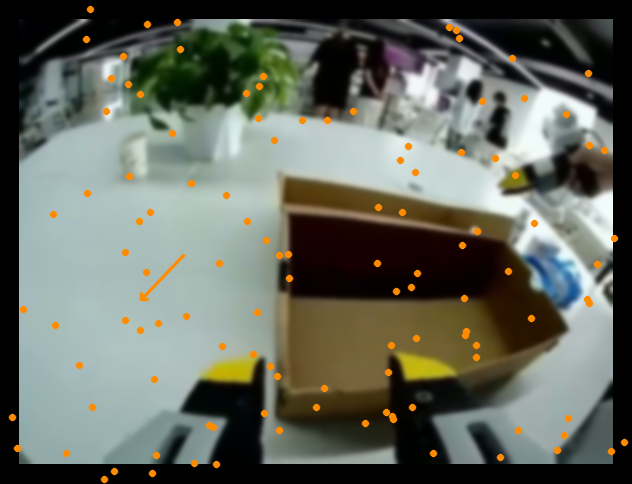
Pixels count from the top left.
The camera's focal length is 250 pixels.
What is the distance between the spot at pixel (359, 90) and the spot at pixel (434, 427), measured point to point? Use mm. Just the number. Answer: 3083
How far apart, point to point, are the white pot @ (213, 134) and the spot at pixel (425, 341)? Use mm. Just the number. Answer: 513
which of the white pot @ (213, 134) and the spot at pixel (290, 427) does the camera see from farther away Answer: white pot @ (213, 134)
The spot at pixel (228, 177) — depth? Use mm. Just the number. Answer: 444
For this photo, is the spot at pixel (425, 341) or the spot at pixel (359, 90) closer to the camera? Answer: spot at pixel (425, 341)
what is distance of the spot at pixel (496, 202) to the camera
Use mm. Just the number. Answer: 641
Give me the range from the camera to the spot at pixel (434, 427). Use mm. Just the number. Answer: 50
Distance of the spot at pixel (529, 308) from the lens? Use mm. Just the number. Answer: 208
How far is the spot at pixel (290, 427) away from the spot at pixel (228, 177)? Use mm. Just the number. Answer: 419
